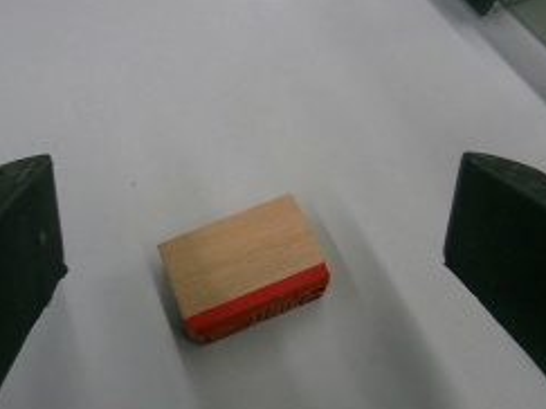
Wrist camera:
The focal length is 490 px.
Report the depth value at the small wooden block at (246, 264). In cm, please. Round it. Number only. 11
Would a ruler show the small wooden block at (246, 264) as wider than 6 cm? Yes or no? No
